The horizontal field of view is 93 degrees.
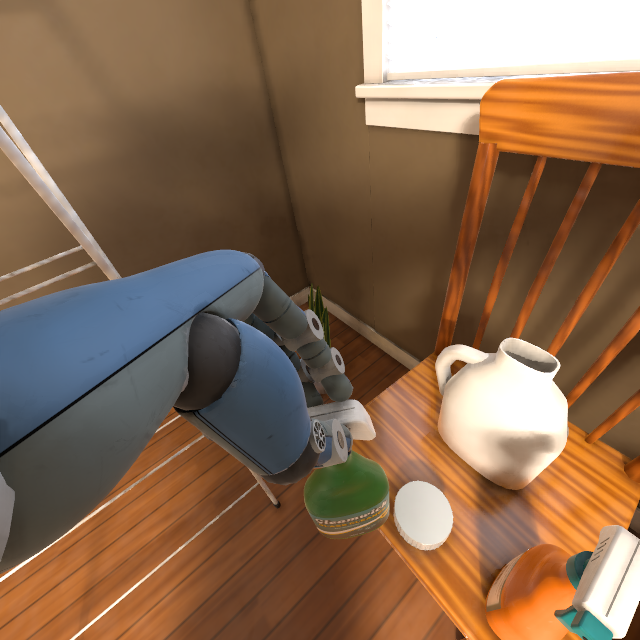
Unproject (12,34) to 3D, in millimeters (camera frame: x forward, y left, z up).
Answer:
(667, 682, 633)

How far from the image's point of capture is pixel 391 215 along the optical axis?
889mm

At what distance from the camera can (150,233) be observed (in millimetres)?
1024

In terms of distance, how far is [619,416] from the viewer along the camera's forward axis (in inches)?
18.51

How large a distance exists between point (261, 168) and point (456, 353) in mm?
1036

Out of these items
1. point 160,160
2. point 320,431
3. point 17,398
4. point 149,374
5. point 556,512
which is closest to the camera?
point 17,398

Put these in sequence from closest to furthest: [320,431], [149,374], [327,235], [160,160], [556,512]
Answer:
[149,374]
[320,431]
[556,512]
[160,160]
[327,235]

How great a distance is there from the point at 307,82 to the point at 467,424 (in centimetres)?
98.5

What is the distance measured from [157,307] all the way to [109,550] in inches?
48.69

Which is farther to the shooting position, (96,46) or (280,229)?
(280,229)

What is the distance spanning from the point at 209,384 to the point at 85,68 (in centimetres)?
107.4

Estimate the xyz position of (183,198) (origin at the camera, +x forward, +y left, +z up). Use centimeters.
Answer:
(103.5, 47.0, 41.8)

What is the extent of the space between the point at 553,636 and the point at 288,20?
1.277 metres

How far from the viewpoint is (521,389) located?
37.7 centimetres

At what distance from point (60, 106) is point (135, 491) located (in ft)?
3.825

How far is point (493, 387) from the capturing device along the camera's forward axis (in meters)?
0.401

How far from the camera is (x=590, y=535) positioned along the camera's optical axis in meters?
0.438

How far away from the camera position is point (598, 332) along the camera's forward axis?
0.612 metres

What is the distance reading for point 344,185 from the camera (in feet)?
3.224

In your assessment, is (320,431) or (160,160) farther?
(160,160)

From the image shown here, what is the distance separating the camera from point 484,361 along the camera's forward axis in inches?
16.49

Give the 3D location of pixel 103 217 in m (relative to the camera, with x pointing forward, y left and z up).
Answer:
(0.923, 0.664, 0.314)
